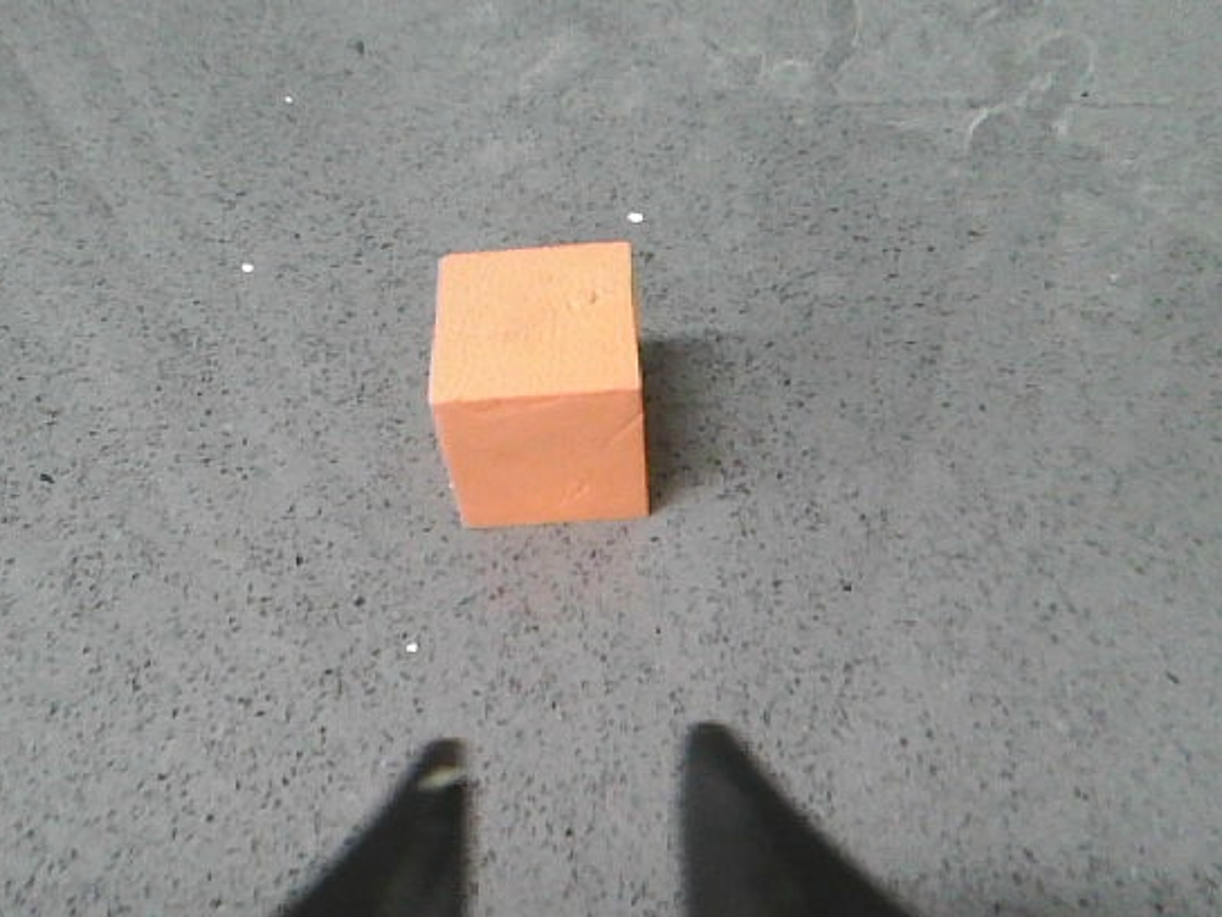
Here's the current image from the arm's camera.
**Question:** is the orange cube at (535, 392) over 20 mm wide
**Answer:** yes

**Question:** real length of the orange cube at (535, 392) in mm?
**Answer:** approx. 85 mm

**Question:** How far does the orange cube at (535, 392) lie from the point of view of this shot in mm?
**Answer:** approx. 306 mm

